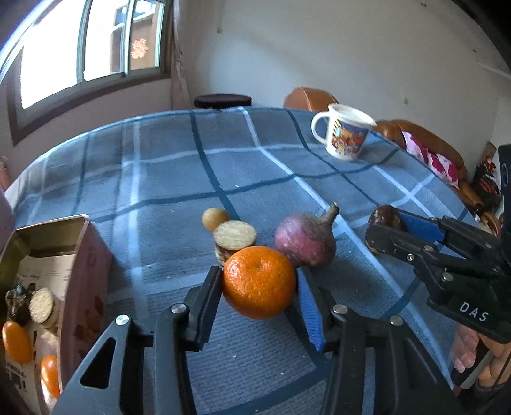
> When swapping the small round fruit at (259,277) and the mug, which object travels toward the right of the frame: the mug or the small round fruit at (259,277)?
the small round fruit
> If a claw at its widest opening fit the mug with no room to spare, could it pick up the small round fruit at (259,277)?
yes
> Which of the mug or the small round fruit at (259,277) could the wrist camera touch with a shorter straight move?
the small round fruit
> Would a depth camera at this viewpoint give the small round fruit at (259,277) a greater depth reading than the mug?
no
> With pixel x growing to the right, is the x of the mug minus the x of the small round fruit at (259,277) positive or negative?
positive
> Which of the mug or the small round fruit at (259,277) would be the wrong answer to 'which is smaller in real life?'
the mug
